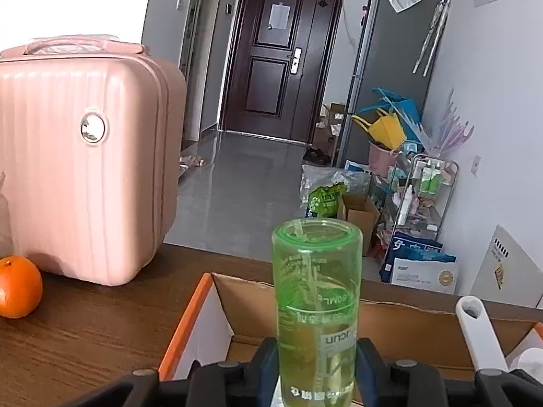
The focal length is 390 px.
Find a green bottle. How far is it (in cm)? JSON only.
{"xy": [316, 258], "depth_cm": 11.4}
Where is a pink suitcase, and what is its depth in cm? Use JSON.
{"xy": [81, 128], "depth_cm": 28.3}
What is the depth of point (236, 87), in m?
4.242
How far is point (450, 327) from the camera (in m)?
0.347
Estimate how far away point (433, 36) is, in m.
2.438
